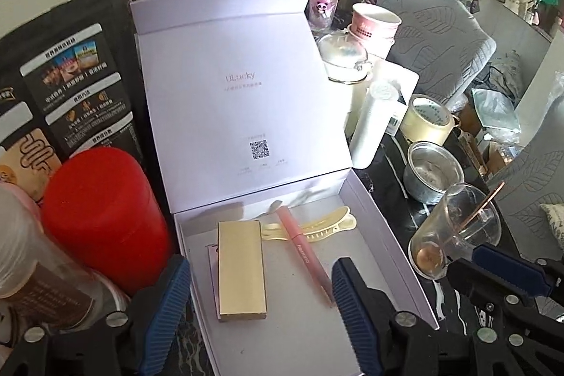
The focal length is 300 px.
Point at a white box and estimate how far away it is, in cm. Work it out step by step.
Location: (196, 39)
Edges: (174, 218), (348, 153)
Size in the image = sqrt((348 - 174)^2 + (218 - 153)^2) = 186 px
Real size: about 22.2 cm
Distance = focal length * real size / size in the image = 300 * 22.2 / 186 = 35.8 cm
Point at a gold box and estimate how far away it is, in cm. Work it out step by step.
Location: (241, 272)
Edges: (218, 271), (263, 269)
Size in the image = sqrt((263 - 218)^2 + (271 - 269)^2) = 45 px
Real size: about 4.4 cm
Distance = focal length * real size / size in the image = 300 * 4.4 / 45 = 29.3 cm
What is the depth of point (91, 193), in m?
0.210
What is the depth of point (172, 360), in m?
0.268
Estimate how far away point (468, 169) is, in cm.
45.1
